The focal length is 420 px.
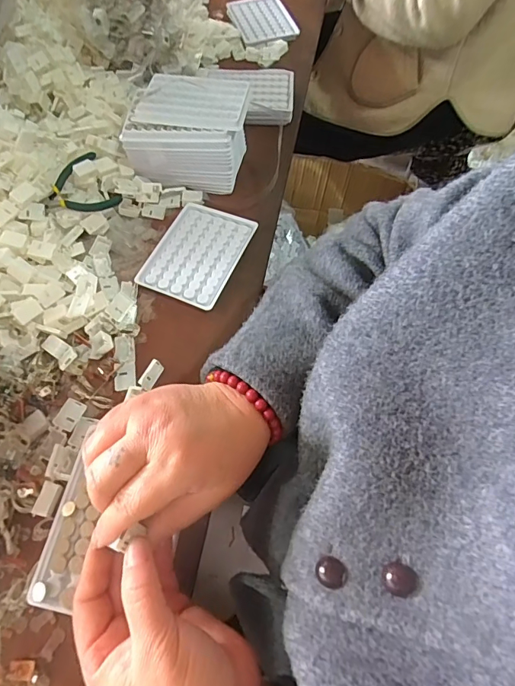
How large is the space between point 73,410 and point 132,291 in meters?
0.14

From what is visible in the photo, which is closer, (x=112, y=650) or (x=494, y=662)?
(x=494, y=662)

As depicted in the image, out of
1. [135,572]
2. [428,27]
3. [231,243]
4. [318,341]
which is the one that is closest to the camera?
[135,572]

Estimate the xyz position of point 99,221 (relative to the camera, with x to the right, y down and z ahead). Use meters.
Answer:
(-0.185, -0.143, 0.464)

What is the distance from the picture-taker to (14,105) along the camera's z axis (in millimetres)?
533

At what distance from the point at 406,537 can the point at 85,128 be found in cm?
53.7

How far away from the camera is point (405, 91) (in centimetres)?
85.1

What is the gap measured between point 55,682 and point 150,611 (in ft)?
0.50

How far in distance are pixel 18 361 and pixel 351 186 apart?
78.3cm

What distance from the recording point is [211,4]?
0.79 m

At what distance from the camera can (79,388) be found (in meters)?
0.39

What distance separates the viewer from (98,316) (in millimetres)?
409

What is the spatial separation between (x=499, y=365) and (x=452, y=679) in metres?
0.14

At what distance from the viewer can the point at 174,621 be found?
9.09 inches

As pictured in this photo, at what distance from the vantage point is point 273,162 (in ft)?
1.68

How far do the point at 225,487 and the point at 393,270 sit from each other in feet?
0.52

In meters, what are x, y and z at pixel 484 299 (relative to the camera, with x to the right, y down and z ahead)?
(0.108, -0.023, 0.217)

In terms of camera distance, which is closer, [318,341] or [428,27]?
[318,341]

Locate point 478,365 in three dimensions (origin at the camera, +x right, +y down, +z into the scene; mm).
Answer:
(106, 9, 222)

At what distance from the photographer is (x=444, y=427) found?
0.742 ft

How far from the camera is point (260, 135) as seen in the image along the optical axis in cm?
56.5

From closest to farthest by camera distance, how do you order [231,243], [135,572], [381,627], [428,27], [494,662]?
[494,662]
[381,627]
[135,572]
[231,243]
[428,27]

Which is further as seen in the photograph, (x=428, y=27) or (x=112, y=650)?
(x=428, y=27)
